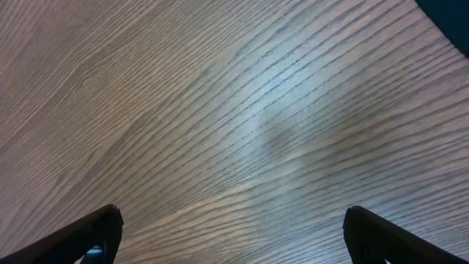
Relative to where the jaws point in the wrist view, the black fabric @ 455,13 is 3.1 inches up.
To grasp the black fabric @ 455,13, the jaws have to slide right.
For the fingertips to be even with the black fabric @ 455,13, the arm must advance 5.1 inches.
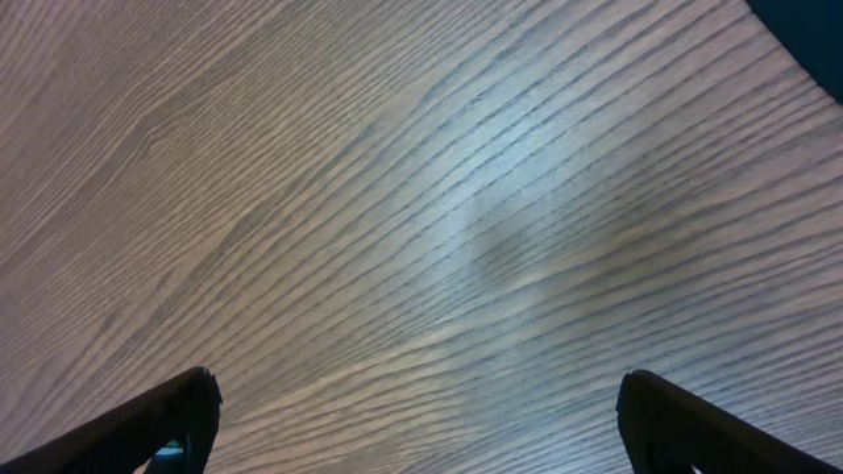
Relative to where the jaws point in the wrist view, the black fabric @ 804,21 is 3.1 inches up.
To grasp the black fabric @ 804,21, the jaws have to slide right.
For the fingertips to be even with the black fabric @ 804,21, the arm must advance 5.2 inches.
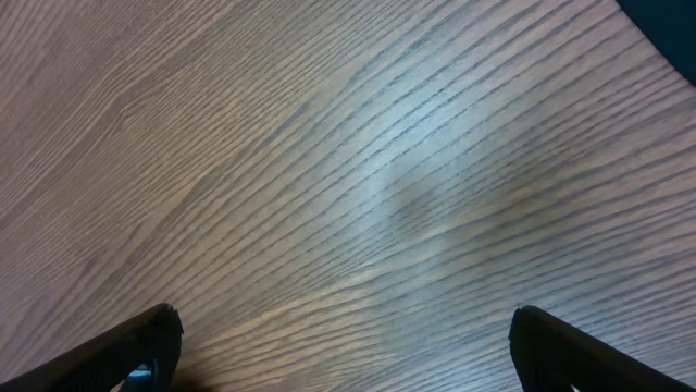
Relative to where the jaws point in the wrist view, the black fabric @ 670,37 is 2.7 inches up.
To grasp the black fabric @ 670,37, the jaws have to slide right.
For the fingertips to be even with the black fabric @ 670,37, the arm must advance 5.0 inches.
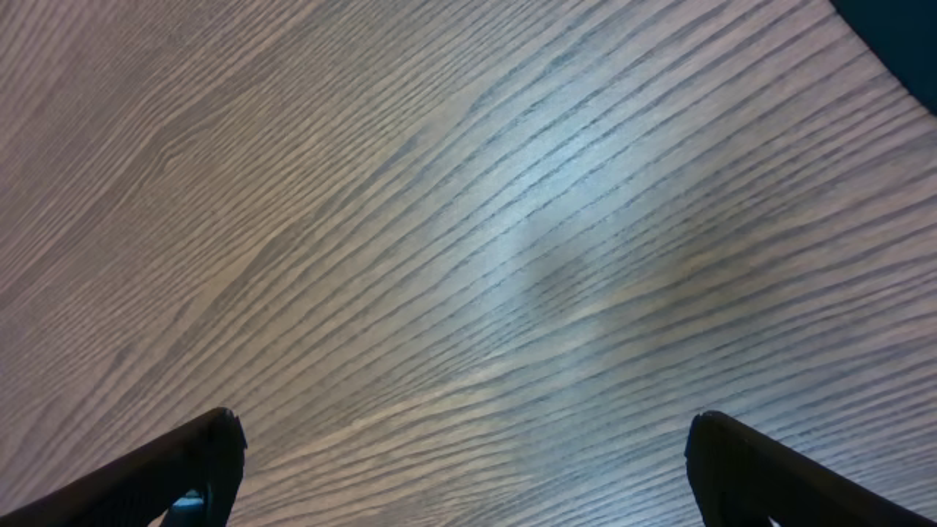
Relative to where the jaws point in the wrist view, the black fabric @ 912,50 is 2.7 inches up.
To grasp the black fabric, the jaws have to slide right.
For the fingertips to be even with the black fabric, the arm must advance 5.0 inches.
